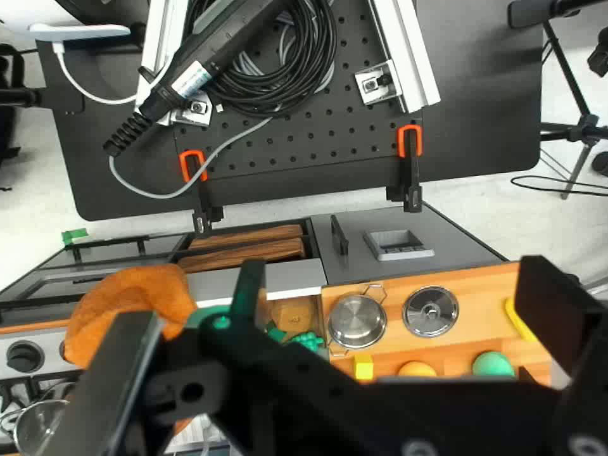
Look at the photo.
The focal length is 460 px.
(1) Which is farther out, the yellow cube at column 365, row 368 or the point at column 322, row 385?
Solution: The yellow cube at column 365, row 368.
(2) What's the spatial distance between the yellow cube at column 365, row 368 and the wooden counter at column 458, row 275? Roughly is fine. Spell it out.
Solution: Twenty-three centimetres.
(3) Which one is more in the foreground, the wooden counter at column 458, row 275 or the point at column 371, row 161?
Solution: The point at column 371, row 161.
(4) What is the depth value of the point at column 230, row 51? Roughly is fine. Spell it out.
Solution: Forty-nine centimetres.
(5) how far away is the point at column 371, row 161 from the point at column 512, row 22
Roughly is fine. Spell it out.
Solution: Twenty-three centimetres.
(6) Now determine: the point at column 512, row 22 or the point at column 23, row 70, which is farther from the camera?
Solution: The point at column 23, row 70.
